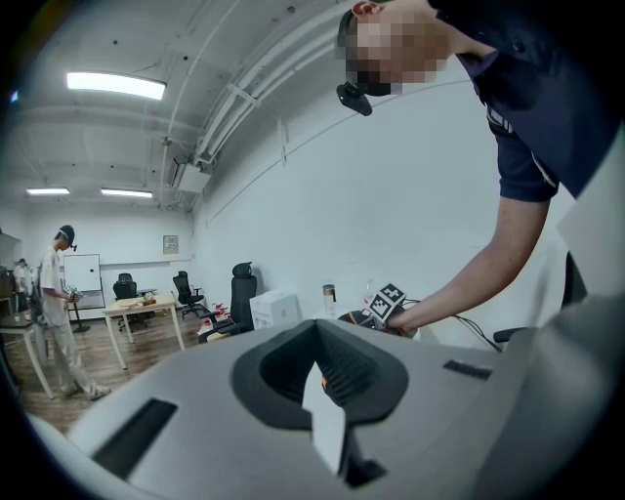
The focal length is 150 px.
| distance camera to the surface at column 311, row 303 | 116 cm |
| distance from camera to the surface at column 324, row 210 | 106 cm |
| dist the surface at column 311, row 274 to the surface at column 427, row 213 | 90 cm |
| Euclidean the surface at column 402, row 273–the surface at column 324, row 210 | 68 cm |
